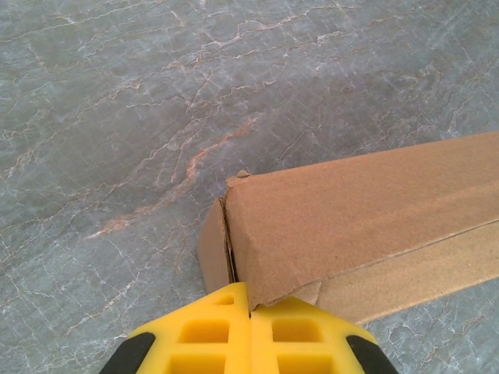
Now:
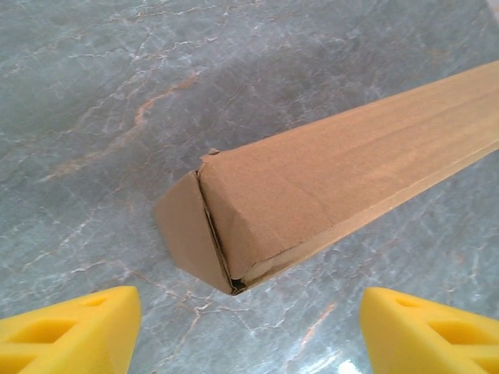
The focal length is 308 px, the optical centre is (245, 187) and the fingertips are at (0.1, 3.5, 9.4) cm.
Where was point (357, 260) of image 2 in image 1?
[432, 341]
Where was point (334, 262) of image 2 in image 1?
[404, 342]
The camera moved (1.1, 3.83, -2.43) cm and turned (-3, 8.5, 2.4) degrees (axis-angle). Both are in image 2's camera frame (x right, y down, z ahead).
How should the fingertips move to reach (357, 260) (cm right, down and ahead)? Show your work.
Match in image 1: (432, 341)
Lens distortion: small
With the camera's turn undone = (432, 341) rotated by (3, -8.5, -2.4) degrees = (376, 305)
Shift in y = 305 - 260 = 45 px
Pixels from centre = 305 - 187 = 118 px
Depth = (focal length · move down - pixels from centre · move ahead) / shift = (308 · 3.83 - 118 · (-2.43)) / 45 = (1179.64 - (-286.74)) / 45 = 1466.38 / 45 = 32.6 cm
Right of the camera = (x - centre x) · depth / focal length = (357 - 245) · 32.6 / 308 = 11.9 cm
Down from the camera = (y - centre y) · depth / focal length = (260 - 187) · 32.6 / 308 = 7.7 cm
From the fingertips = (right, down, depth) - fingertips = (11.9, 7.7, 32.6) - (0.1, 3.5, 9.4) = (11.8, 4.2, 23.2) cm
If I closed now, would that point be between the fingertips? no
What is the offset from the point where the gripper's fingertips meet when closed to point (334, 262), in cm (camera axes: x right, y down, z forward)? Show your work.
Match in image 1: (404, 342)
Lens distortion: small
With the camera's turn undone = (404, 342) rotated by (3, -8.5, -2.4) degrees = (352, 308)
Shift in y = 308 - 262 = 46 px
Pixels from centre = 308 - 187 = 121 px
Depth = (focal length · move down - pixels from centre · move ahead) / shift = (308 · 3.83 - 121 · (-2.43)) / 46 = (1179.64 - (-294.03)) / 46 = 1473.67 / 46 = 32.0 cm
Right of the camera = (x - centre x) · depth / focal length = (334 - 245) · 32.0 / 308 = 9.2 cm
Down from the camera = (y - centre y) · depth / focal length = (262 - 187) · 32.0 / 308 = 7.8 cm
From the fingertips = (right, down, depth) - fingertips = (9.2, 7.8, 32.0) - (0.1, 3.5, 9.4) = (9.1, 4.3, 22.6) cm
If I closed now, would that point be between the fingertips? no
